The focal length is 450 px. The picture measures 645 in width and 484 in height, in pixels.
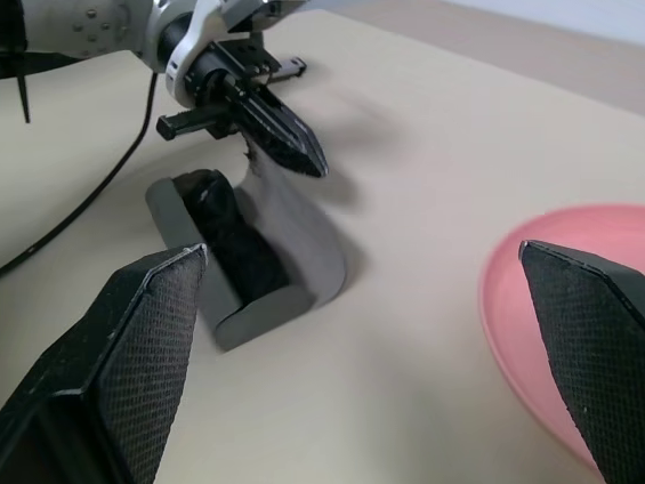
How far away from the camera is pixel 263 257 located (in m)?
0.286

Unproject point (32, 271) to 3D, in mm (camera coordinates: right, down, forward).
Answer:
(-209, 21, 319)

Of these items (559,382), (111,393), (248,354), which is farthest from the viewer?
(248,354)

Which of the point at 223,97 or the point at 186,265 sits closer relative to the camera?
the point at 186,265

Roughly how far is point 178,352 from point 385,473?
0.492 ft

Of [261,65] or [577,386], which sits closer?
[577,386]

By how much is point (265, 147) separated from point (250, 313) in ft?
0.378

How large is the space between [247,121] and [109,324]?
0.256 meters

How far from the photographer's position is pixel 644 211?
0.945 feet

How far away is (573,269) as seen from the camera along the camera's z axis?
0.268 feet

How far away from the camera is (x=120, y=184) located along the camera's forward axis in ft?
1.302

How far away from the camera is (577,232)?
0.964 feet

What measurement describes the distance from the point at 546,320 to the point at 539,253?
0.045 feet

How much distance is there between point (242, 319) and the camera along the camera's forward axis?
25.2 centimetres

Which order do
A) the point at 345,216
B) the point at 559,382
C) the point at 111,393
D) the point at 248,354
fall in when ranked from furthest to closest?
the point at 345,216, the point at 248,354, the point at 559,382, the point at 111,393

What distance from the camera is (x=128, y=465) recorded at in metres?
0.064

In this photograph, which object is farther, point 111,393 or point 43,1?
point 43,1

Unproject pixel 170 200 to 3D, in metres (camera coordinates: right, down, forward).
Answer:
(-0.111, -0.030, 0.326)

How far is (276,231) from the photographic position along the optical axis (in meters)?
0.329

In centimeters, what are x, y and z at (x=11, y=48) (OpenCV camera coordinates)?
(-19.0, -11.8, 26.7)

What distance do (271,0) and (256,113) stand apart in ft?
0.226

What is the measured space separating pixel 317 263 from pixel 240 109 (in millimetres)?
116

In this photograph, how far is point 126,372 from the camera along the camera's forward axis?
6.4 cm
